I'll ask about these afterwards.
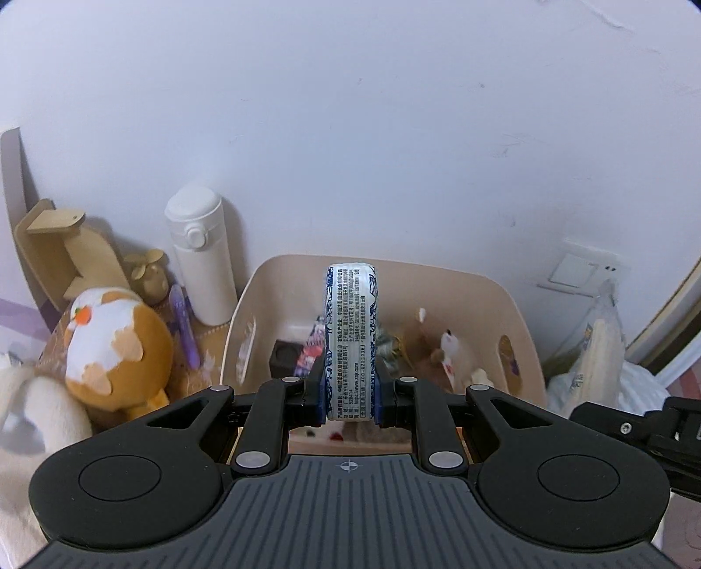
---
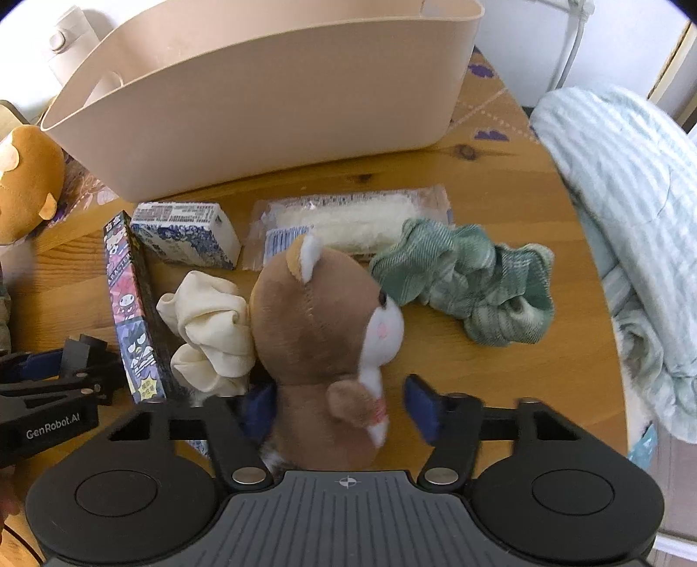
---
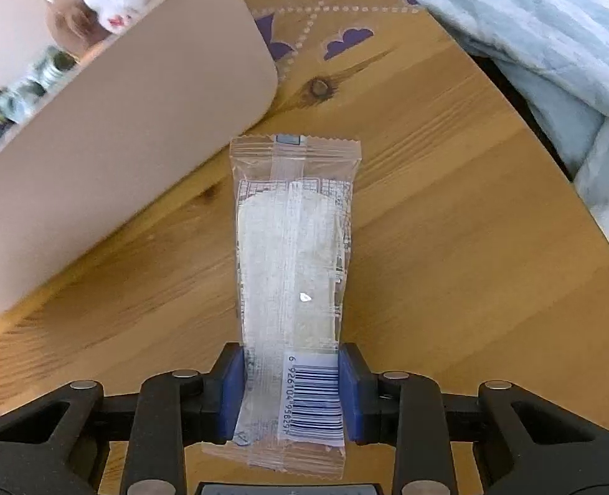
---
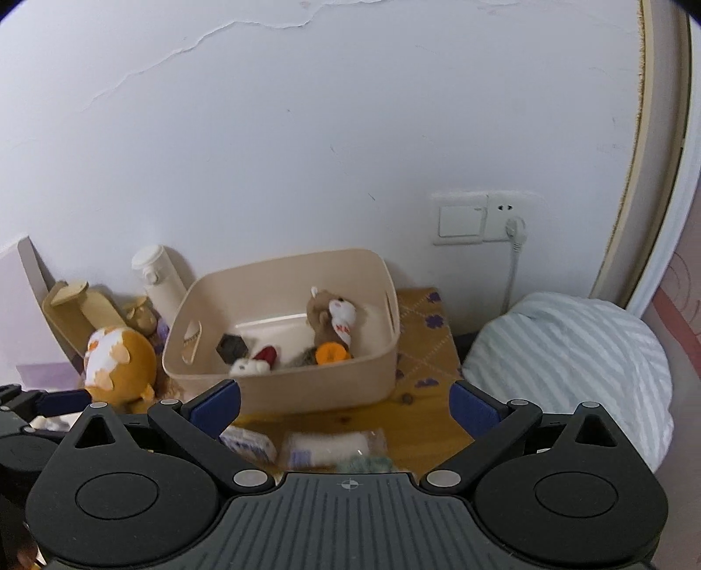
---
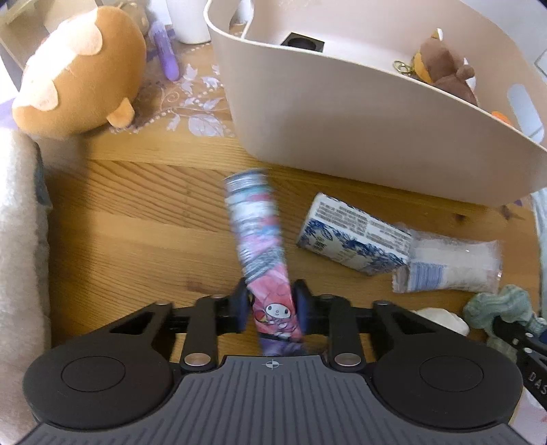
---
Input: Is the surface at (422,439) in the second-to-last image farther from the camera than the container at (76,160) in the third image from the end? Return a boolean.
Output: true
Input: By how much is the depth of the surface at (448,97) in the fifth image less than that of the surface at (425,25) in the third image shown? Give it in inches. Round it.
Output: 6 inches
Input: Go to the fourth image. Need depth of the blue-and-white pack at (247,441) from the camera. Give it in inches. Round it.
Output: approximately 12 inches
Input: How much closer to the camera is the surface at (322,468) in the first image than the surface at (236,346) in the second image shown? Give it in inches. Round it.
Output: 3 inches
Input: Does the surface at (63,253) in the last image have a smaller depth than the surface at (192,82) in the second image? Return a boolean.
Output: false
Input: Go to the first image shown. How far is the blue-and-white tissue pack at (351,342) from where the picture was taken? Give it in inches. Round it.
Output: approximately 5 inches
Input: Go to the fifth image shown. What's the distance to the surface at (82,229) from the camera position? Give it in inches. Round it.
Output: approximately 7 inches
